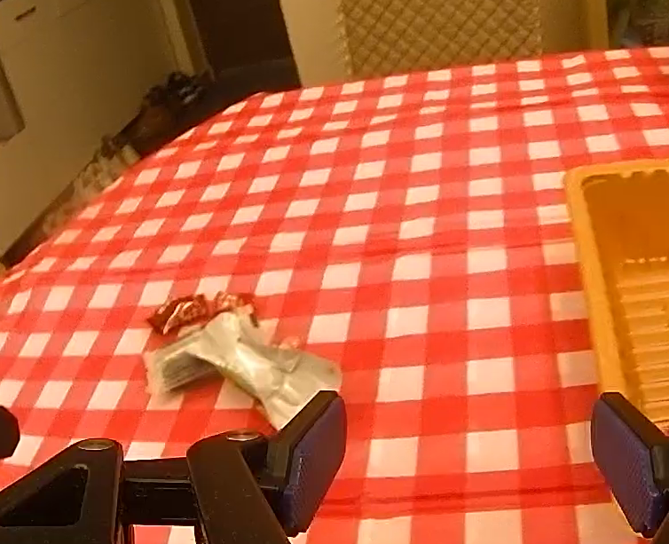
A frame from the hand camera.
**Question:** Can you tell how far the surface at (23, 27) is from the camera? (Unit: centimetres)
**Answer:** Somewhere near 226.0 cm.

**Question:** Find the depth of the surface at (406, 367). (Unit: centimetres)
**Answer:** It's 41.3 cm away.

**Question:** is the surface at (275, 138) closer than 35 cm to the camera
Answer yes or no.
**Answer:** no

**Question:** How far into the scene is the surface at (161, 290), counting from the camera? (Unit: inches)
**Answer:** I'd estimate 21.8 in.

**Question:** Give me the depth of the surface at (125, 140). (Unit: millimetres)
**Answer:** I'd estimate 2844 mm.

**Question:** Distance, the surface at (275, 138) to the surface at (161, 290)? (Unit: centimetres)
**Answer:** I get 26.7 cm.

